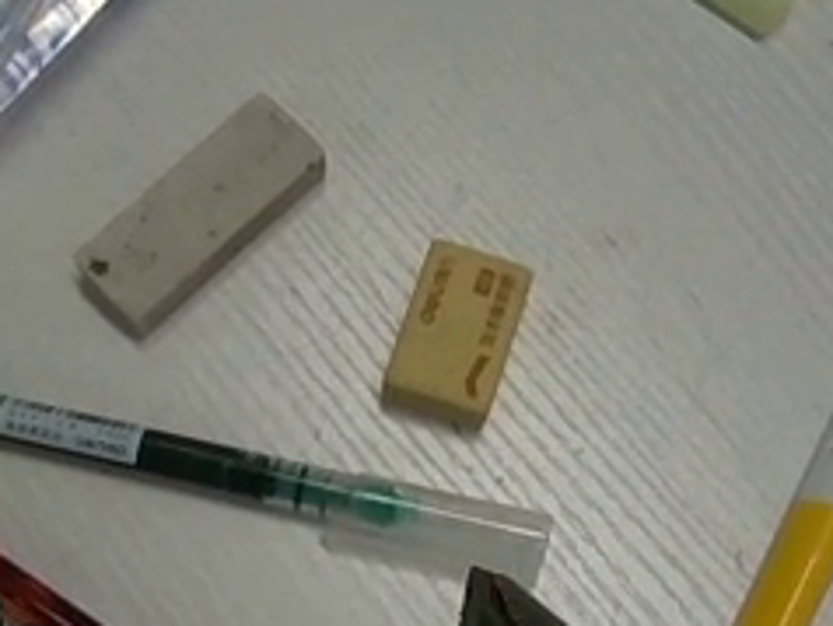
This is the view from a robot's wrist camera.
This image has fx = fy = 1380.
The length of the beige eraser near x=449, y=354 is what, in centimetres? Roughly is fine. 3
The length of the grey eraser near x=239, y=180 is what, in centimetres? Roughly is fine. 6
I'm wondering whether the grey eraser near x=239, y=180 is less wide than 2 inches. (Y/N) Y
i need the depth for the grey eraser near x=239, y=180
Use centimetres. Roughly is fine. 29
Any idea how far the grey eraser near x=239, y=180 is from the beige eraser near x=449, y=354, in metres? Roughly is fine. 0.06
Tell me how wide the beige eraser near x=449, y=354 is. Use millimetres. 22
